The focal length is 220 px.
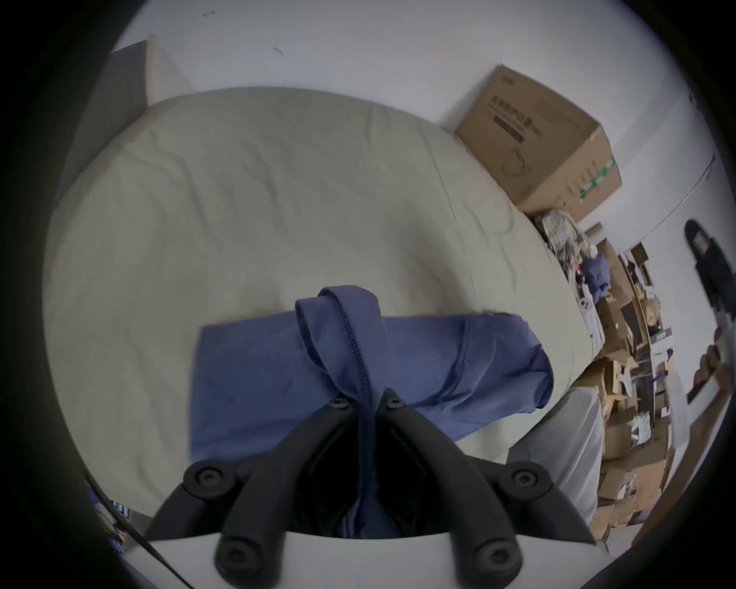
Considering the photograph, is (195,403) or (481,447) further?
(481,447)

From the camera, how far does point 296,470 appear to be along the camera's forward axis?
0.05 meters

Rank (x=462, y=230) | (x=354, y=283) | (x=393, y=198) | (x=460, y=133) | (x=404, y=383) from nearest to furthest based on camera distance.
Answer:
(x=404, y=383) → (x=354, y=283) → (x=393, y=198) → (x=462, y=230) → (x=460, y=133)

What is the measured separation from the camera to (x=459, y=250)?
36.8 cm

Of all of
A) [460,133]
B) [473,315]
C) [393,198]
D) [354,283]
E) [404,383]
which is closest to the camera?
[404,383]

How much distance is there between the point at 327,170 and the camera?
1.136 feet

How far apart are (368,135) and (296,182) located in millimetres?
319

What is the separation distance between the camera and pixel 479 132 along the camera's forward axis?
2.443ft

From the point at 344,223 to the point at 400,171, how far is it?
23.3cm

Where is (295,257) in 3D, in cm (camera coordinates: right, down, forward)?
(-8.8, -4.6, 24.9)

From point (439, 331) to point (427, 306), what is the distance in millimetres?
39

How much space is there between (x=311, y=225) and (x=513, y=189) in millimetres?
797

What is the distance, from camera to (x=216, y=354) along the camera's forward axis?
16.6cm

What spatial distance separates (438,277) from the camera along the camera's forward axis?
317mm

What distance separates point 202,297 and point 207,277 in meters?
0.03

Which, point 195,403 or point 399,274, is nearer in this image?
point 195,403

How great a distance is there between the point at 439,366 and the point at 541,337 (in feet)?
1.03

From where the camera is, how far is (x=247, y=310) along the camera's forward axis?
0.20 meters

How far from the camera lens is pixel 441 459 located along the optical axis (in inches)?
2.05

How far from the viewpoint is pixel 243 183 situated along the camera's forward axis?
27.3 centimetres

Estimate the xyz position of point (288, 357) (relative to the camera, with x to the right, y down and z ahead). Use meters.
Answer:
(-0.073, 0.057, 0.185)

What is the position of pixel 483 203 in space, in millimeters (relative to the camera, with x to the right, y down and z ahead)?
(321, -258, 518)

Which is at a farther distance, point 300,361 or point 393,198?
point 393,198
